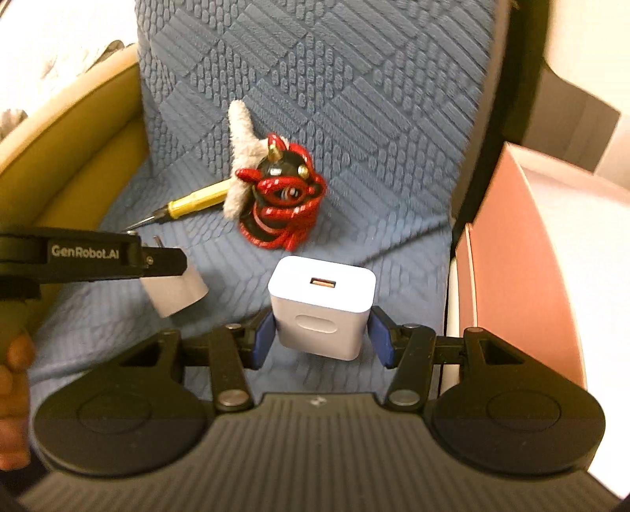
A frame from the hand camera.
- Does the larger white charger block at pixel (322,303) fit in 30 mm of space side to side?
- nope
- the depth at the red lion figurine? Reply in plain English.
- About 234 mm.
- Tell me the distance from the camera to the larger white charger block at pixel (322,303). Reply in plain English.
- It's 113 mm away.
